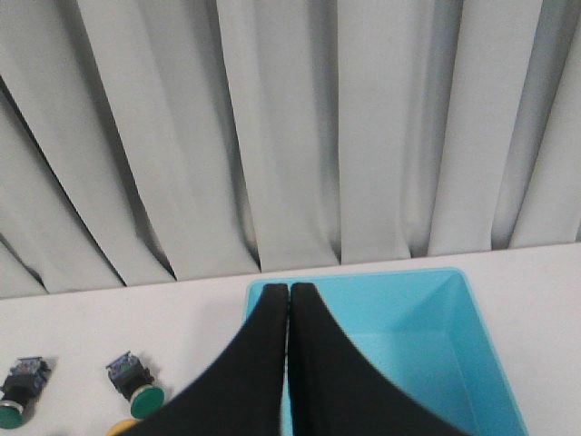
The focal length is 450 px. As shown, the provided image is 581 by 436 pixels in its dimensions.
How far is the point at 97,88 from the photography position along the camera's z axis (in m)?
0.47

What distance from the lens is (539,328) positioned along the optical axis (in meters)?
0.53

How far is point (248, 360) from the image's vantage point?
0.251 feet

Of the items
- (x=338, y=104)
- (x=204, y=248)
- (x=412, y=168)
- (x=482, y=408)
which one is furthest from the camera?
(x=204, y=248)

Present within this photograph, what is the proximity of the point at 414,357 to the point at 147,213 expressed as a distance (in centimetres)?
36.3

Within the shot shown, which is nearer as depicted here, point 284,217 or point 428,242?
point 284,217

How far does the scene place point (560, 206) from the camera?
57.8 cm

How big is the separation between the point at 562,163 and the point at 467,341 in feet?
0.79

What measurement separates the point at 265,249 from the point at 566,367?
37.9cm

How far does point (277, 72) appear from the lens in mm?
452

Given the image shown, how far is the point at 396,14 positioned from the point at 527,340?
393mm

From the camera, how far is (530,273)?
0.60 m

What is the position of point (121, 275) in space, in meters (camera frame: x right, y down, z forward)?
(-0.243, 0.099, 0.655)

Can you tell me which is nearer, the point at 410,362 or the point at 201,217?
the point at 410,362

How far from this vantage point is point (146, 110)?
0.46 meters

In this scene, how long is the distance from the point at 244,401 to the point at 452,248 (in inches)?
24.21

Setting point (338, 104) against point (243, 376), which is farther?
point (338, 104)

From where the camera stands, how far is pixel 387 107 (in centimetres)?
46.6

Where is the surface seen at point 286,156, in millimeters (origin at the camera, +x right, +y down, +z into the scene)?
(-1, -59, 517)

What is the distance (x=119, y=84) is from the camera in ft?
1.45

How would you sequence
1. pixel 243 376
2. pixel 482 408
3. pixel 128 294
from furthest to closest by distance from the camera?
pixel 128 294 > pixel 482 408 > pixel 243 376

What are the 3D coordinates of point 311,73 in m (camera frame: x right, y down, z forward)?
(0.025, -0.140, 0.465)

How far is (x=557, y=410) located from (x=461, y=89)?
0.34 metres
